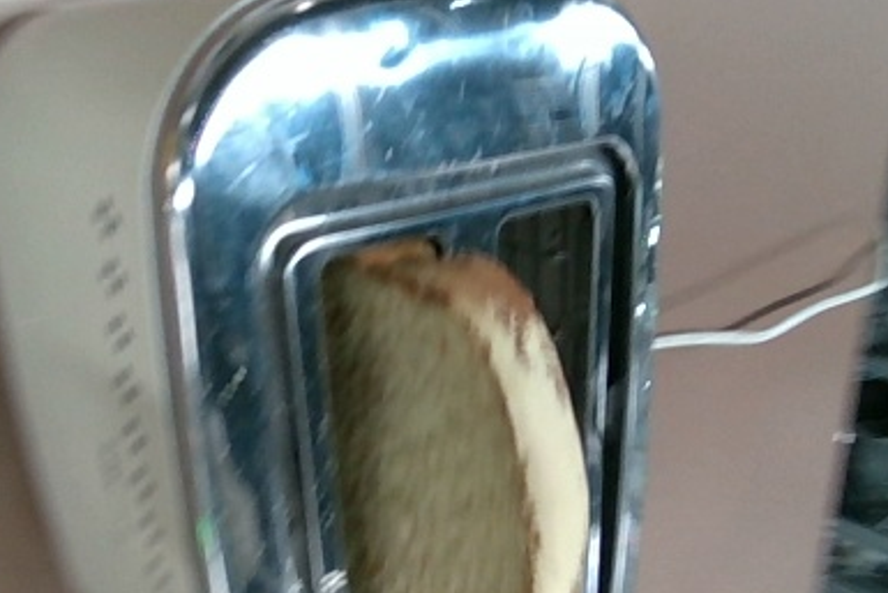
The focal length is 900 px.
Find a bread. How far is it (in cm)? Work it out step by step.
Pixel: (450, 446)
Edges: (336, 469), (579, 437)
Size in pixels = sqrt((579 - 336)^2 + (469 - 437)^2) = 245 px
Real size ≈ 5.7 cm
Depth = focal length * real size / size in pixels = 900 * 5.7 / 245 = 20.9 cm
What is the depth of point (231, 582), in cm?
20.2
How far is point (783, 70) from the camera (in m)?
0.572
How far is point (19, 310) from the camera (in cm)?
29.2
